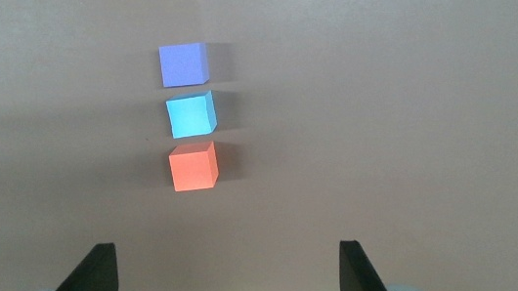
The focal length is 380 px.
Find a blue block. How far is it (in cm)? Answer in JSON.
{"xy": [191, 109], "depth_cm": 57.4}
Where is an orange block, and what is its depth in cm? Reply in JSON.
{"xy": [194, 160], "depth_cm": 59.2}
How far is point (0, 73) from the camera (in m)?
0.644
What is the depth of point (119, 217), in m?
0.687
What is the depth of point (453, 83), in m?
0.599
